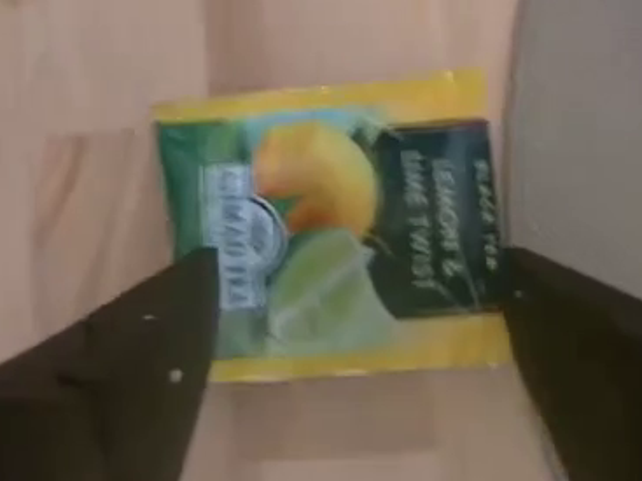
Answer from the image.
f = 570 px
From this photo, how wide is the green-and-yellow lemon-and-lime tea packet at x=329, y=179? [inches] I'd say 2.5 in.
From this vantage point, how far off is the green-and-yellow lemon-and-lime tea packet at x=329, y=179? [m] Depth: 0.110 m.
